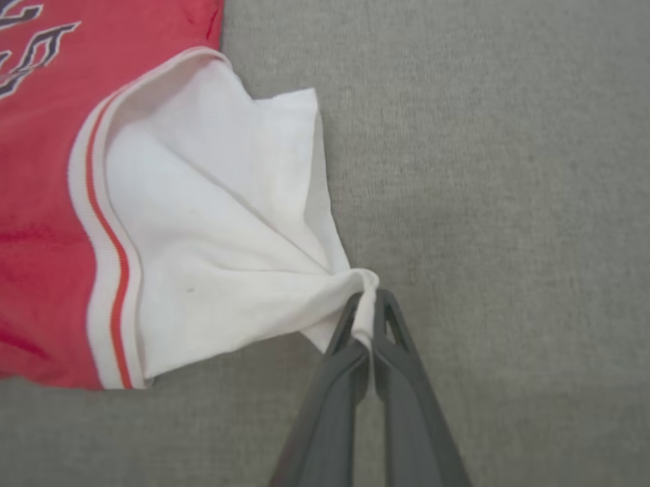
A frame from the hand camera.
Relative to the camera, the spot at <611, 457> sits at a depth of 10.2 cm.
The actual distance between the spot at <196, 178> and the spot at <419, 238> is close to 9.4 cm.
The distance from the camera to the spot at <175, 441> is 13.2 cm.
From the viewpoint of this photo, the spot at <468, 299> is 12.6 cm away.
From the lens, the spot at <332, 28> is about 17.6 cm away.
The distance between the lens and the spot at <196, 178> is 14.1 cm.
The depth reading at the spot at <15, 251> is 14.5 cm.
